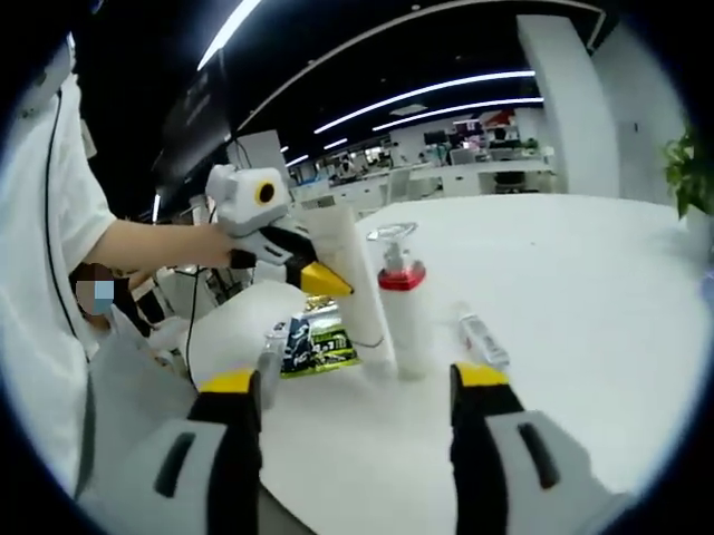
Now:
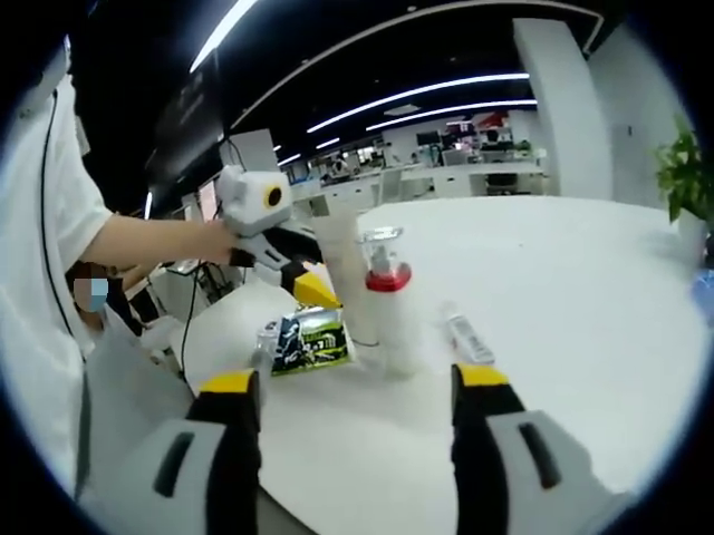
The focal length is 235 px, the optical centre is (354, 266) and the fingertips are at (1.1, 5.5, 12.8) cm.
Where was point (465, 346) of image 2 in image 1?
[480, 346]
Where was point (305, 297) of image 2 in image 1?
[312, 288]
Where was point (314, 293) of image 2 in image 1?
[323, 285]
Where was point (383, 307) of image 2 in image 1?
[395, 306]
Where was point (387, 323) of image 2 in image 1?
[399, 323]
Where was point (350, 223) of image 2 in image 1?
[344, 217]
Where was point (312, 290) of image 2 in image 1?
[322, 281]
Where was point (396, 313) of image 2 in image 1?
[409, 313]
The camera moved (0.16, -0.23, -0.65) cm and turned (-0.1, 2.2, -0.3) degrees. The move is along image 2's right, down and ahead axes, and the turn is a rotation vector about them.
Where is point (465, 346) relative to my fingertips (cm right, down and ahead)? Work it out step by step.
Match in image 1: (480, 346)
Lens distortion: too large to triangulate
Estimated depth ≈ 22.5 cm
Right of the camera ≈ 12.1 cm
Down from the camera ≈ 8.8 cm
Offset = (right, down, depth) - fingertips = (12.1, 8.8, 22.5) - (1.1, 5.5, 12.8) = (11.0, 3.3, 9.7) cm
Between the fingers? no
